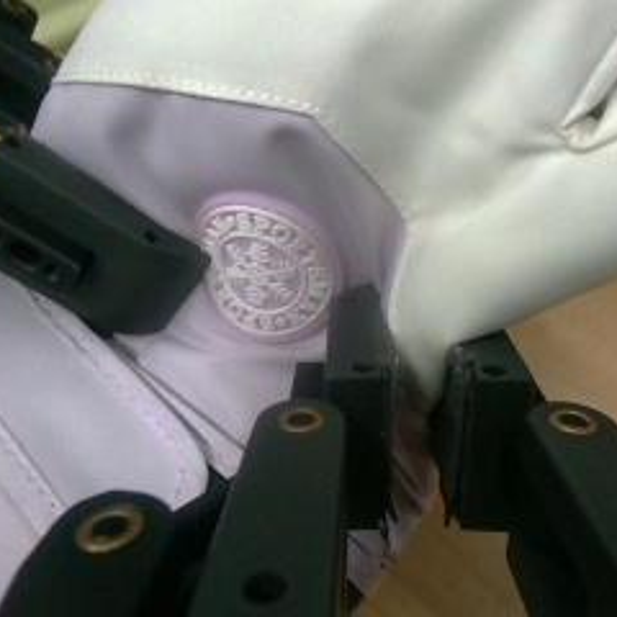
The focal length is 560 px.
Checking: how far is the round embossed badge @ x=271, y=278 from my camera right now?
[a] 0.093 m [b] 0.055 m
a
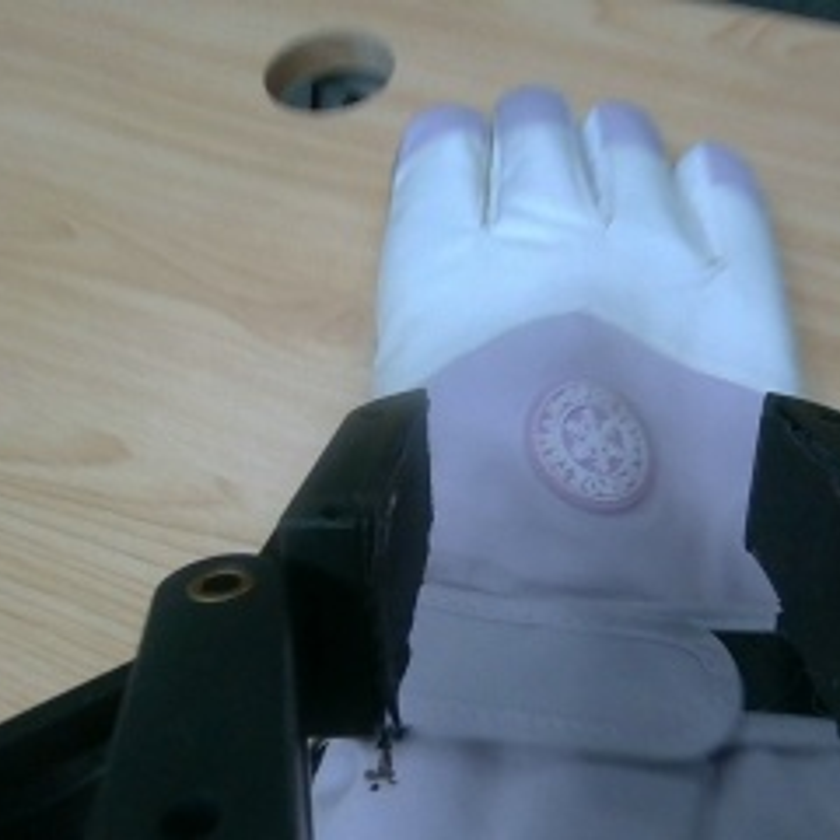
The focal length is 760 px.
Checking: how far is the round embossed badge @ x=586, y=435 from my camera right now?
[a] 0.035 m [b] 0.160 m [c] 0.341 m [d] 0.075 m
b
